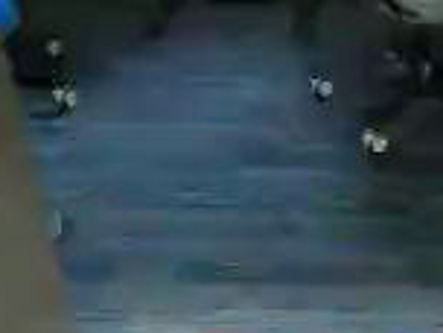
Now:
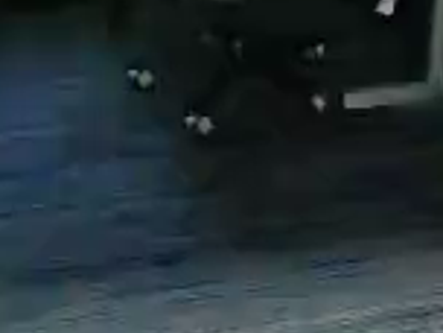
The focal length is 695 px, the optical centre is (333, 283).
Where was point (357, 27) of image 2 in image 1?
out of view
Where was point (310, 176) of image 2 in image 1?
out of view
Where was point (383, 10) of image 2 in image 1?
out of view
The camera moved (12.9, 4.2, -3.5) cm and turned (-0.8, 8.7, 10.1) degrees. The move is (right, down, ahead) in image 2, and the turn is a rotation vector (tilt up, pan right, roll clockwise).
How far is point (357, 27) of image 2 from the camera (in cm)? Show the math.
Match in image 1: out of view, so can't triangulate
Depth by eye ≈ 256.0 cm
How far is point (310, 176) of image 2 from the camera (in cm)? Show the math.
Match in image 1: out of view, so can't triangulate
Depth by eye ≈ 183.4 cm
